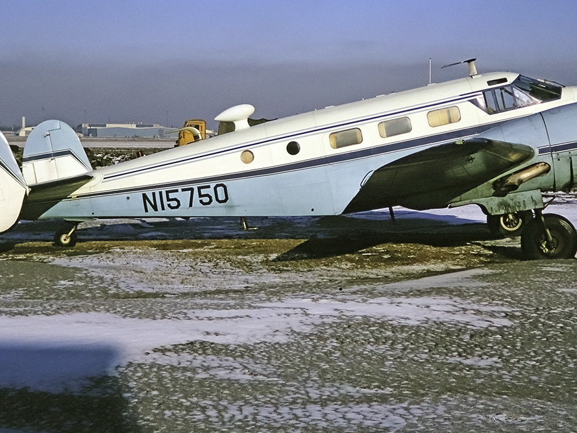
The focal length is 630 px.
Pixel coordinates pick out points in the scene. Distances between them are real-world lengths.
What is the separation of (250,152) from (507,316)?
5455 mm

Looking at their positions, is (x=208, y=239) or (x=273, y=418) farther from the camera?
(x=208, y=239)

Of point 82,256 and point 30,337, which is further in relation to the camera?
point 82,256

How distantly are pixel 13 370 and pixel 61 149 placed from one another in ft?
22.8

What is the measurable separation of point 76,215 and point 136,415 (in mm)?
7672

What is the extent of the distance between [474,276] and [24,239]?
903 centimetres

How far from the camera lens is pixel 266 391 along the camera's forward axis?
16.2ft

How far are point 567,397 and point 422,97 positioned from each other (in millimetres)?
6780

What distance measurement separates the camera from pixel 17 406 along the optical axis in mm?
4690

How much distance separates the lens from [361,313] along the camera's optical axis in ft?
23.4

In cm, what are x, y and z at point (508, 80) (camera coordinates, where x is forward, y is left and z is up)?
(1055, -375, 232)

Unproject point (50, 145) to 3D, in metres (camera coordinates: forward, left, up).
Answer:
(11.64, 4.30, 1.30)

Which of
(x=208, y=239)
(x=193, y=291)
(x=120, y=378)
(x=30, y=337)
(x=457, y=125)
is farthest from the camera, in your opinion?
(x=208, y=239)

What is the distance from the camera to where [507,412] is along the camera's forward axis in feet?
14.5

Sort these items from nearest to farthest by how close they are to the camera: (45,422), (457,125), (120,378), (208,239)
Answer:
1. (45,422)
2. (120,378)
3. (457,125)
4. (208,239)

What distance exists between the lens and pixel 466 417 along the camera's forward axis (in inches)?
172

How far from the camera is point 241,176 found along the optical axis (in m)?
10.9

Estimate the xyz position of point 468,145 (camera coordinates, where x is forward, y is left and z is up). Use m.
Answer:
(9.38, -2.71, 1.06)

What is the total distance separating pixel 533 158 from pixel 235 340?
6.20 metres

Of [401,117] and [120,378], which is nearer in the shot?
[120,378]

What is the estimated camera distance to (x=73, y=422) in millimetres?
4374

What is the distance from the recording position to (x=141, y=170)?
1131 centimetres

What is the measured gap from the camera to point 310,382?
515 centimetres
